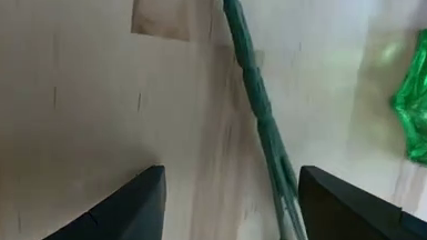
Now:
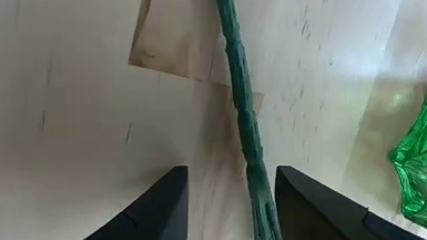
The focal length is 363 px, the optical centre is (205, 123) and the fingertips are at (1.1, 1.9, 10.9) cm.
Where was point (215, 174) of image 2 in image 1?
[227, 136]
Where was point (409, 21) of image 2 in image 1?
out of view
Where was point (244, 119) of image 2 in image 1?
[249, 76]
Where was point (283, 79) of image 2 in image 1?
[280, 35]
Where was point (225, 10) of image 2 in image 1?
out of view
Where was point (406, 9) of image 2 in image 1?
out of view
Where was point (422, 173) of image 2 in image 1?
[423, 114]
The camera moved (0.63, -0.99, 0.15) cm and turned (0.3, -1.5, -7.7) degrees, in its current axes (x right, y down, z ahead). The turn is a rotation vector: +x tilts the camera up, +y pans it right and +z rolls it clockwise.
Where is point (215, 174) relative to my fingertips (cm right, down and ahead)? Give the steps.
Match in image 1: (227, 136)
Lens distortion: small
Corrected for the turn = (227, 136) rotated by (-0.3, 1.5, 7.7) degrees = (234, 141)
Parallax in y = 141 - 174 = -33 px
Pixels from centre = 141 - 123 = 18 px
Depth = (focal length * move down - pixels from centre * move ahead) / parallax = (363 * (-0.99) - 18 * 0.15) / (-33) = (-359.37 - 2.7) / (-33) = -362.07 / (-33) = 11.0 cm
Right of the camera = (x - centre x) * depth / focal length = (215 - 205) * 11.0 / 363 = 0.3 cm
Down from the camera = (y - centre y) * depth / focal length = (174 - 123) * 11.0 / 363 = 1.5 cm
From the fingertips = (right, down, depth) - fingertips = (0.3, 1.5, 11.0) - (1.1, 1.9, 10.9) = (-0.8, -0.4, 0.1) cm
Between the fingers? yes
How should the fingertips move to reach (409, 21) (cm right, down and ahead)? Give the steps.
Match in image 1: out of view, so can't triangulate
Depth by eye: about 12.8 cm
Right of the camera = (x - centre x) * depth / focal length = (409 - 205) * 12.8 / 363 = 7.2 cm
Down from the camera = (y - centre y) * depth / focal length = (21 - 123) * 12.8 / 363 = -3.6 cm
From the fingertips = (right, down, depth) - fingertips = (7.2, -3.6, 12.8) - (1.1, 1.9, 10.9) = (6.1, -5.5, 1.9) cm
Between the fingers? no
